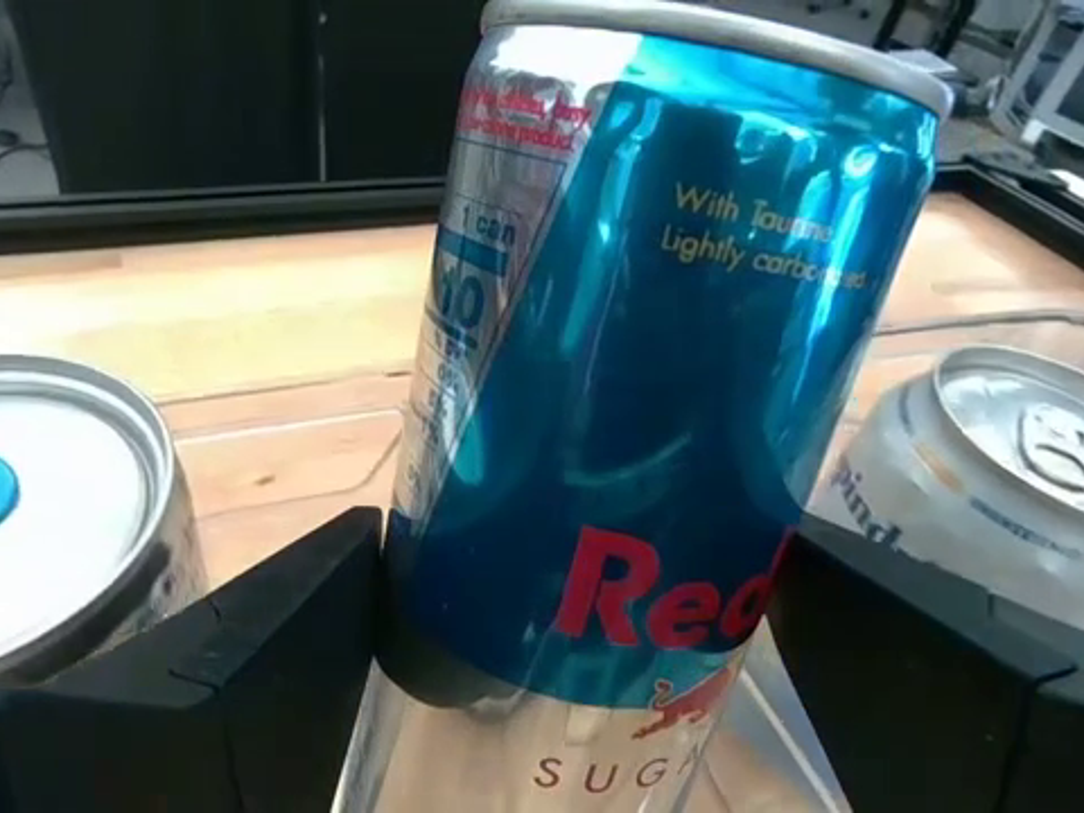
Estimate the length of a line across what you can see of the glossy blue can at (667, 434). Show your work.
Real size ≈ 4.6 cm
Edge pixels: (411, 388), (820, 462)
Size in pixels = √((820 − 411)² + (462 − 388)²) = 416 px
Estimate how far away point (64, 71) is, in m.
1.03
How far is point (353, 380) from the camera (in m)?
0.31
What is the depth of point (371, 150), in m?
1.35
